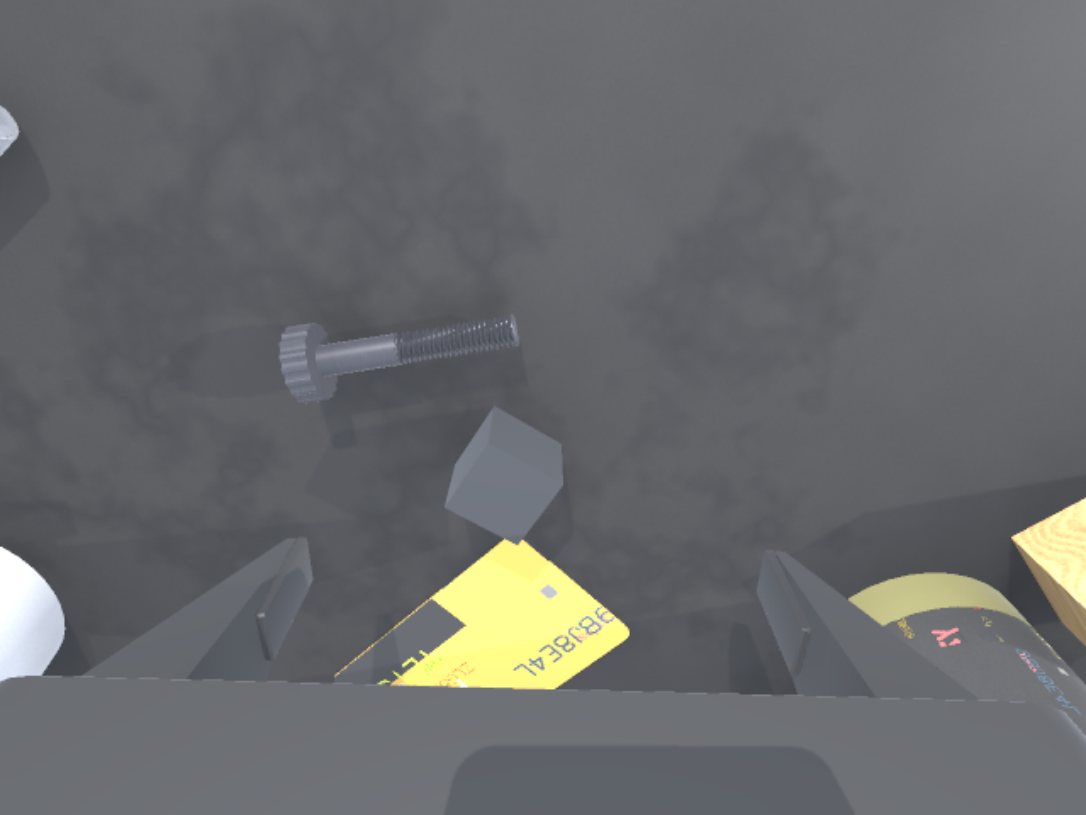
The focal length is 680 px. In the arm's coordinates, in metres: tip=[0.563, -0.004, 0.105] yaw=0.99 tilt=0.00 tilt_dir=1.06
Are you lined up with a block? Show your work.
Block: at (506, 476)
Spot straight below the gripper: (536, 517)
Offset right in the picture ≈ -0.008 m
Offset up in the picture ≈ 0.012 m
Picture right, in the arm's axes = (cos(yaw), sin(yaw)) = (cos(0.99), sin(0.99)) = (0.549, 0.836)
Picture up, in the arm's axes = (-sin(yaw), cos(yaw)) = (-0.836, 0.549)
Move = offset right × picture right + offset up × picture up = -0.008 × (0.549, 0.836) + 0.012 × (-0.836, 0.549) = (-0.014, 0.000) m
Target = tip + move = (0.563, -0.004) + (-0.014, 0.000) = (0.549, -0.004) m
Length of the move = √((-0.014)² + 0.000²) = 0.014 m
Lined up (within 0.02 m)? 0.014 < 0.02, so yes
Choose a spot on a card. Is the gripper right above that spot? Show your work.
Card: at (494, 629)
Spot straight below the gripper: (536, 517)
Offset right in the picture ≈ -0.013 m
Offset up in the picture ≈ -0.057 m
Picture right, in the arm's axes = (cos(yaw), sin(yaw)) = (cos(0.99), sin(0.99)) = (0.549, 0.836)
Picture up, in the arm's axes = (-sin(yaw), cos(yaw)) = (-0.836, 0.549)
Move = offset right × picture right + offset up × picture up = -0.013 × (0.549, 0.836) + (-0.057) × (-0.836, 0.549) = (0.041, -0.042) m
Target = tip + move = (0.563, -0.004) + (0.041, -0.042) = (0.604, -0.046) m
Length of the move = √(0.041² + (-0.042)²) = 0.059 m
Lined up (within 0.02 m)? 0.059 ≥ 0.02, so no
